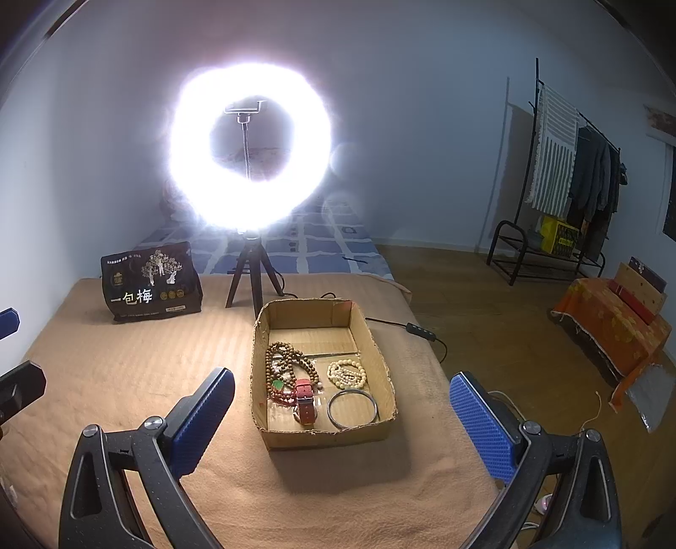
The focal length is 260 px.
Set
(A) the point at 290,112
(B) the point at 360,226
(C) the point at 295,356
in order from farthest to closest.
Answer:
(B) the point at 360,226 > (C) the point at 295,356 > (A) the point at 290,112

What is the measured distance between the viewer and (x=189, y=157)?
341 mm

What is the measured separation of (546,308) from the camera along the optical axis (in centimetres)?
129.2

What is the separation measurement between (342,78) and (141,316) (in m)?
1.648

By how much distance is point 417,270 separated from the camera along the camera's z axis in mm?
1558

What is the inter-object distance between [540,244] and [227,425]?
6.991 ft

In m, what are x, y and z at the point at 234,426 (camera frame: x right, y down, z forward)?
(-0.145, 0.182, 0.300)

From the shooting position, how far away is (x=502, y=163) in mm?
1569

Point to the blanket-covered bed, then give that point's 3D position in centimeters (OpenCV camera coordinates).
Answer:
(127, 372), at (-38.1, 14.1, 33.2)

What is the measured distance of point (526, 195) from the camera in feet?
4.532

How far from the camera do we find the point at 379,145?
1.490 m

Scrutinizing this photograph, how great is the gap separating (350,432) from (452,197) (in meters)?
1.890

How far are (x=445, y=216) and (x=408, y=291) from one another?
4.618 ft

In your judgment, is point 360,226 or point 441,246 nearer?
point 360,226

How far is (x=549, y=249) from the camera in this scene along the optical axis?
1.476m

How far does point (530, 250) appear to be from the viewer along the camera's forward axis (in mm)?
1456

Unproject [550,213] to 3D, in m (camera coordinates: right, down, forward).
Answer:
(1.546, -0.587, 1.383)

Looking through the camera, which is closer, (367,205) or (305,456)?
(305,456)
